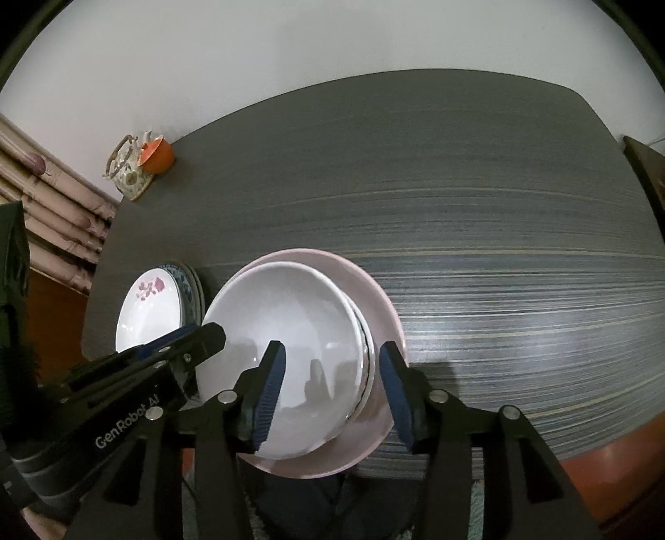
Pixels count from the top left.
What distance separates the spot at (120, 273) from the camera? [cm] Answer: 39
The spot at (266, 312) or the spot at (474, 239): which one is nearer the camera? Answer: spot at (266, 312)
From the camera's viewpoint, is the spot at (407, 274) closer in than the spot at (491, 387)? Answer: No
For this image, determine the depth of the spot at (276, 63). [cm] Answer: 34
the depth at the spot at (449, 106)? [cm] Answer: 28
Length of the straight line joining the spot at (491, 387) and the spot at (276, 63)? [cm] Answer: 56
